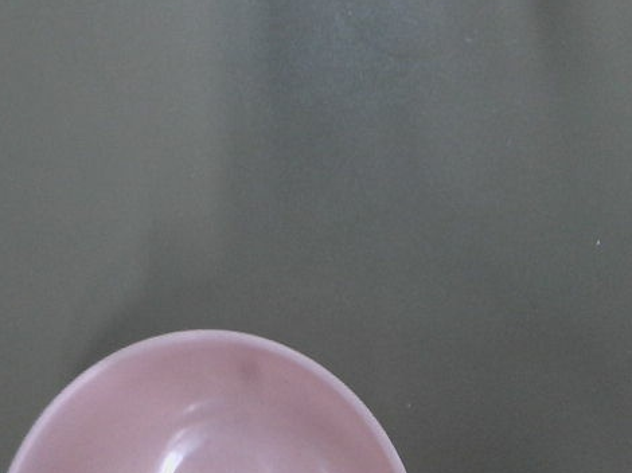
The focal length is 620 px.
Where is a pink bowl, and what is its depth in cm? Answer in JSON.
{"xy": [192, 422], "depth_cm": 23.9}
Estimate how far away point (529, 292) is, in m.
0.25
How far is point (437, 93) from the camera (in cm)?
27.1
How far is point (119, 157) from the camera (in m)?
0.28
